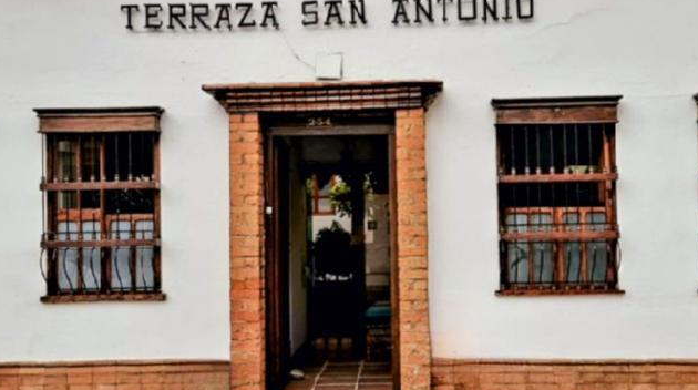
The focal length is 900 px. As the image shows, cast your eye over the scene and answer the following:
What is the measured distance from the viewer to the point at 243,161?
7534 mm

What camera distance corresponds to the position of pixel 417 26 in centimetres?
755

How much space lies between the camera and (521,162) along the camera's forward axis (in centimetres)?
757

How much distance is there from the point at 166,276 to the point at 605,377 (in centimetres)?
374

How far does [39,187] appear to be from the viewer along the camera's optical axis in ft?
25.3

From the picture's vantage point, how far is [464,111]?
7517 mm

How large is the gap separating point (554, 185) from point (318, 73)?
2.21 meters

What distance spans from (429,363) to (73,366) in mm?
2983

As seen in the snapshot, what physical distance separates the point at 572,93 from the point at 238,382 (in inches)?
144

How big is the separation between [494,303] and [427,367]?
769 mm

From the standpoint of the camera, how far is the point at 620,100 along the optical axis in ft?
24.4

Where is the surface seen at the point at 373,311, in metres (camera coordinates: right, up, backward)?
(0.27, -1.25, -9.79)

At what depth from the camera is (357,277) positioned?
1138 centimetres

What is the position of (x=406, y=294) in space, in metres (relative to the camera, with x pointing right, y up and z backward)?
(0.47, -0.81, -7.48)

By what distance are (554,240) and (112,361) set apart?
384 cm

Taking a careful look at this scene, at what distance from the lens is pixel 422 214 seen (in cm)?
746

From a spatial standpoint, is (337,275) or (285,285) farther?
(337,275)

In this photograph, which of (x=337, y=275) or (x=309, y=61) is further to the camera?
(x=337, y=275)

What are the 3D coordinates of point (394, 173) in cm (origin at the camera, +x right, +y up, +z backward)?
(39, 19, -758)

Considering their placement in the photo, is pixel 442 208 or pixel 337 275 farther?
pixel 337 275

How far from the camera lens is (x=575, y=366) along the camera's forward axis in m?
7.50
